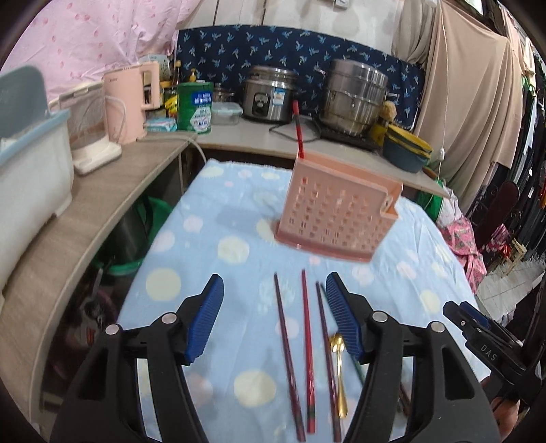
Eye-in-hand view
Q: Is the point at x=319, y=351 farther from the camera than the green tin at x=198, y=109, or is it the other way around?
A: It's the green tin at x=198, y=109.
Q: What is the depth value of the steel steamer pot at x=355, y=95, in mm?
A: I'd say 660mm.
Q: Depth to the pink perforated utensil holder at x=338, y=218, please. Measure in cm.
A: 29.9cm from the camera.
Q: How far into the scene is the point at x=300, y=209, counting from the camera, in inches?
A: It's 12.0in away.
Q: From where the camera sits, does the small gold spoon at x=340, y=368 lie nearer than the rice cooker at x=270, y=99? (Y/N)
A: Y.
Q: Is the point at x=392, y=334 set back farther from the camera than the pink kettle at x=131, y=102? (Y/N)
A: N.
